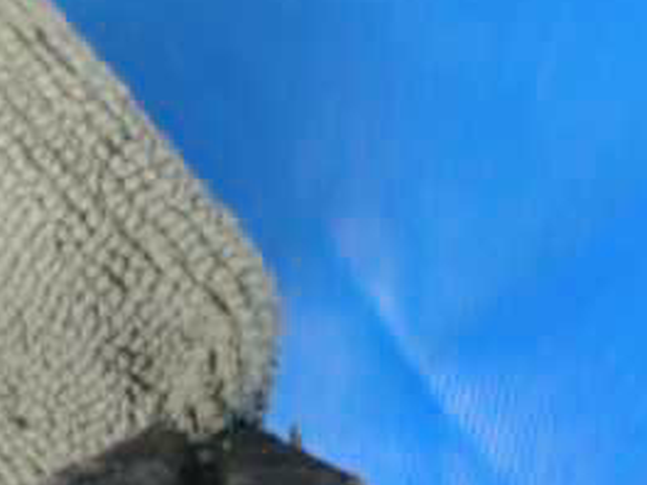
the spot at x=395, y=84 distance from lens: 26.1 cm
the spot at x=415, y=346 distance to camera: 25.8 cm
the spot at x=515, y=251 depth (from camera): 26.3 cm
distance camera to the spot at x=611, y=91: 26.9 cm
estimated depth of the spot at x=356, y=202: 25.8 cm
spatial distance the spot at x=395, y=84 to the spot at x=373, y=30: 0.9 cm
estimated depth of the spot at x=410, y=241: 26.0 cm
